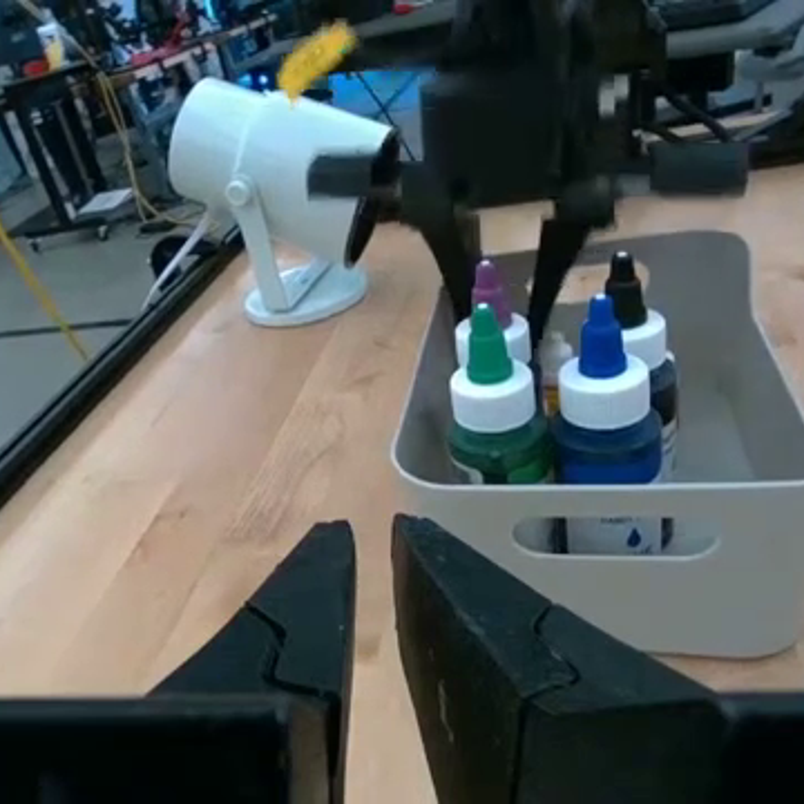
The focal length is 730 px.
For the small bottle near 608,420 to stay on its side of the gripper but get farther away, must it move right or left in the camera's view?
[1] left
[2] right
[2] right
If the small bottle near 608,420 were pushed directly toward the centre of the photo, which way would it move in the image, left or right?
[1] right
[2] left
[2] left
